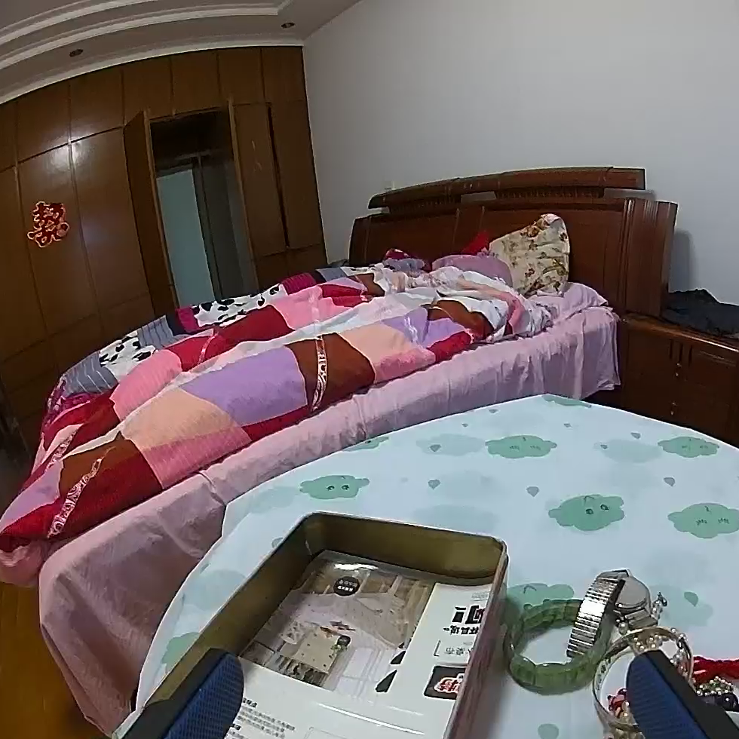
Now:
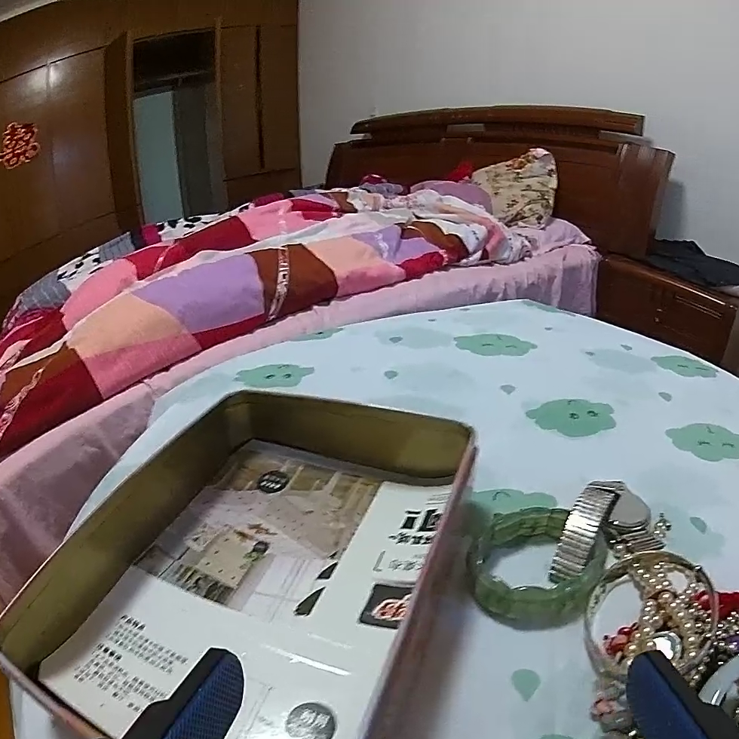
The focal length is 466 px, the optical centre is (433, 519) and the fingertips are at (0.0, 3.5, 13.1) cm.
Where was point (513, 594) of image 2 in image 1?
[538, 669]
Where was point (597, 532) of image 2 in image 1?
[603, 616]
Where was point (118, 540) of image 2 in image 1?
[230, 637]
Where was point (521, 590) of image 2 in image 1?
[544, 666]
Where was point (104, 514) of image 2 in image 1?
[218, 618]
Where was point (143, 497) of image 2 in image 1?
[244, 601]
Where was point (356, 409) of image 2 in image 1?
[409, 528]
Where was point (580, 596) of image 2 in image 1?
[589, 667]
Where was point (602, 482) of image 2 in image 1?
[609, 572]
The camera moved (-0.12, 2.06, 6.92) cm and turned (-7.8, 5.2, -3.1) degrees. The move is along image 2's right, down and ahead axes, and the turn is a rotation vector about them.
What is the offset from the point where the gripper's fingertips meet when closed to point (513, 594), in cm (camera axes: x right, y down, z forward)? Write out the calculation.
In image 1: (538, 669)
Lens distortion: too large to triangulate
Depth by eye ≈ 19.1 cm
Right of the camera = (x - centre x) · depth / focal length = (513 - 433) · 19.1 / 466 = 3.3 cm
Down from the camera = (y - centre y) · depth / focal length = (594 - 519) · 19.1 / 466 = 3.1 cm
From the fingertips = (right, down, depth) - fingertips = (3.3, 3.1, 19.1) - (0.0, 3.5, 13.1) = (3.3, -0.4, 6.0) cm
Between the fingers? no
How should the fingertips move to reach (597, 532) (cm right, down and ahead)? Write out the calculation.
In image 1: (603, 616)
Lens distortion: too large to triangulate
Depth by eye ≈ 20.9 cm
Right of the camera ≈ 7.7 cm
Down from the camera ≈ 0.6 cm
From the fingertips = (right, down, depth) - fingertips = (7.7, 0.6, 20.9) - (0.0, 3.5, 13.1) = (7.7, -2.9, 7.8) cm
Between the fingers? no
